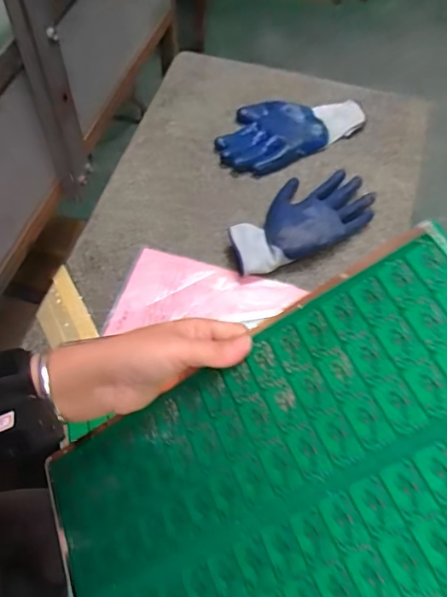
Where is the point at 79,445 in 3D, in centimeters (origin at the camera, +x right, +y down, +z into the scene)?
(-12.0, 12.3, 39.4)

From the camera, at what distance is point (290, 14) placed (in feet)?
5.747

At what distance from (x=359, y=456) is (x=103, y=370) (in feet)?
0.605

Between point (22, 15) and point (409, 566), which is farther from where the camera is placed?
point (22, 15)

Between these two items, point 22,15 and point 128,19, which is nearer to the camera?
point 22,15

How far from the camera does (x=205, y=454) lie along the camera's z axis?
1.128 ft

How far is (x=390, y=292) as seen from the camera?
34.1 cm

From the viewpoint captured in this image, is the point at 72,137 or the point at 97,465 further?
the point at 72,137

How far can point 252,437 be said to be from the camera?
33.4cm

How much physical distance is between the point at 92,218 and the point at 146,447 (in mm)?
389

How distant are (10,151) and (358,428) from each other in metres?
0.431

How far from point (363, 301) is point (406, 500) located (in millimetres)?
134

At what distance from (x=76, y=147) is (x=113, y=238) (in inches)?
4.59

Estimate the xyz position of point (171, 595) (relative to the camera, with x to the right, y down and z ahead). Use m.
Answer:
(-0.035, 0.202, 0.307)

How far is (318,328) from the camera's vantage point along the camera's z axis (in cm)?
35.0

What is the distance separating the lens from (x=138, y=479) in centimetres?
36.1

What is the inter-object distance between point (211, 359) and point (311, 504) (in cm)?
12.2

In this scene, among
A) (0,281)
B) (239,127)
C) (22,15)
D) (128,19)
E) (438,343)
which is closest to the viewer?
(438,343)

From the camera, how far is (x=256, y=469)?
322 millimetres

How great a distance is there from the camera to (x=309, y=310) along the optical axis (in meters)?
0.358

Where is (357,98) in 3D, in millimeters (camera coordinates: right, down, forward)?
(206, -300, 820)

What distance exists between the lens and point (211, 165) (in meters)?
0.727

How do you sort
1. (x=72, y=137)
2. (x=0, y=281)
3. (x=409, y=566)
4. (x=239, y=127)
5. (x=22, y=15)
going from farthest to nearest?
(x=239, y=127) → (x=72, y=137) → (x=0, y=281) → (x=22, y=15) → (x=409, y=566)
